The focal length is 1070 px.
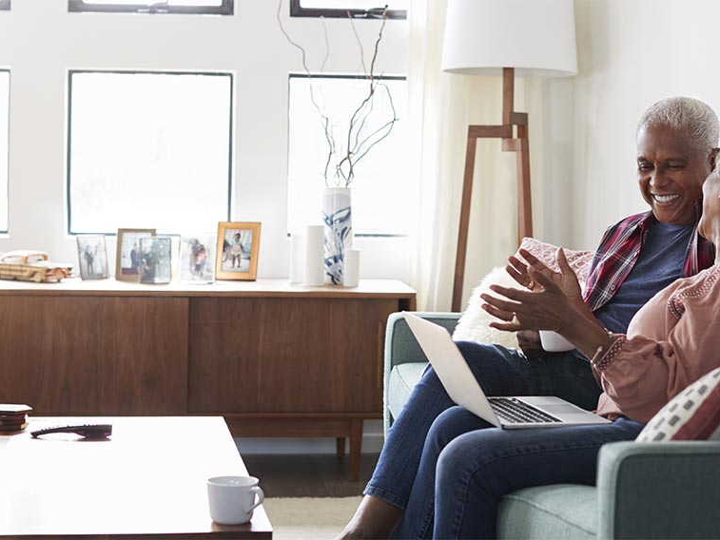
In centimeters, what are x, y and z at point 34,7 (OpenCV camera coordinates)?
(-118, -96, 392)

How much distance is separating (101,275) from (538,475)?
7.63 ft

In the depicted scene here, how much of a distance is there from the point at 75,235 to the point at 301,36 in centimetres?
112

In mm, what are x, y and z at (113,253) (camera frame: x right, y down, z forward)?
(-918, -62, 4012)

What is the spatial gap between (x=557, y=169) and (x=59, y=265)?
1870mm

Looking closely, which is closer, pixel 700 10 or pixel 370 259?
pixel 700 10

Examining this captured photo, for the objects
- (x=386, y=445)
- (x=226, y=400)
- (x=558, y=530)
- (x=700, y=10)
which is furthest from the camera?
(x=226, y=400)

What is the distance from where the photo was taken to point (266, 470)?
3787 millimetres

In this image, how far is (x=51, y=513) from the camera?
1.79 metres

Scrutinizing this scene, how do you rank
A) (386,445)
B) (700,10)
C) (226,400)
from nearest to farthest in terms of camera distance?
(386,445)
(700,10)
(226,400)

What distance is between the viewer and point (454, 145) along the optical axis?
13.1 feet

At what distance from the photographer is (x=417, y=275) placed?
402cm

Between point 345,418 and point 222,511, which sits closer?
point 222,511

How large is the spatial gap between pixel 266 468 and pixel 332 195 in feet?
3.27

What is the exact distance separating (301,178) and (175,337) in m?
0.90

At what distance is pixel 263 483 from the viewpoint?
3.57 meters

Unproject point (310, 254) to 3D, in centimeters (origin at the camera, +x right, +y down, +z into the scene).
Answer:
(-17, -5, 374)

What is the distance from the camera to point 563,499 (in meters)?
1.73

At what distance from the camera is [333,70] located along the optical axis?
405 cm

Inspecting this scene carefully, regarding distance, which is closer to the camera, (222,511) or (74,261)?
(222,511)

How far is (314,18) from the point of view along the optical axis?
13.2 ft

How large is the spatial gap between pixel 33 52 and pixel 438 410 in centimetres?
240

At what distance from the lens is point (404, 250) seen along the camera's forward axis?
4.11 metres
